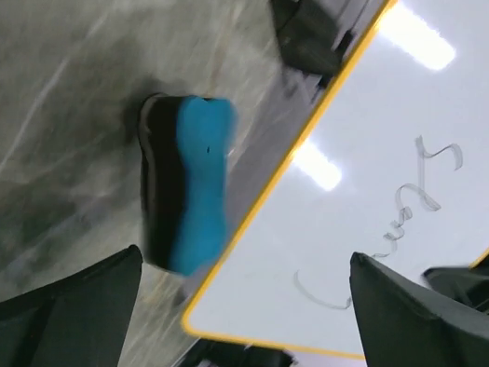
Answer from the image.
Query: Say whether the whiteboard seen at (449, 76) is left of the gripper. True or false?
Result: false
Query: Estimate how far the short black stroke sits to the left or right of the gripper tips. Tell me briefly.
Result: That's 0.129 m to the right.
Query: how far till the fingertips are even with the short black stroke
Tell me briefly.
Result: About 0.119 m.
